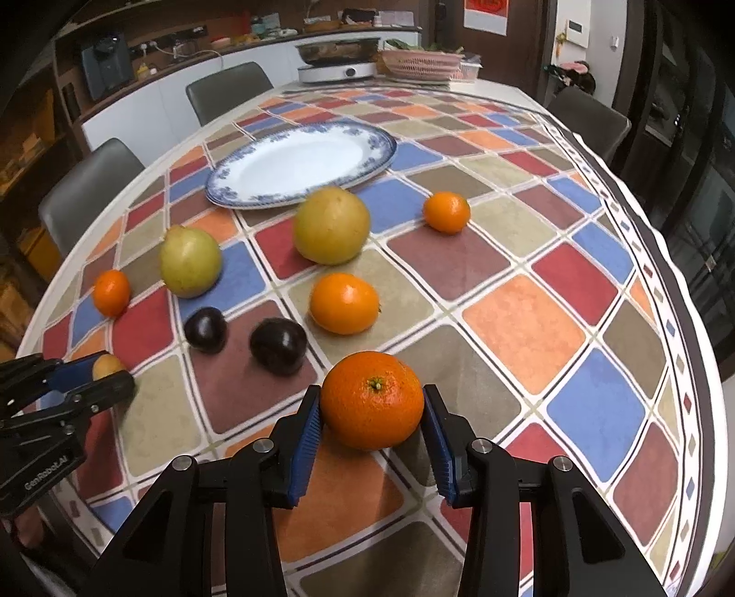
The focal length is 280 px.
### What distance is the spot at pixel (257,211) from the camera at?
0.231 m

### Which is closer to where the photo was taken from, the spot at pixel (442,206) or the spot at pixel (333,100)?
The spot at pixel (442,206)

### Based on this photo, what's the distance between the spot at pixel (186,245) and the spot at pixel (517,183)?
0.311 m

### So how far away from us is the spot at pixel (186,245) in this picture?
0.153 m

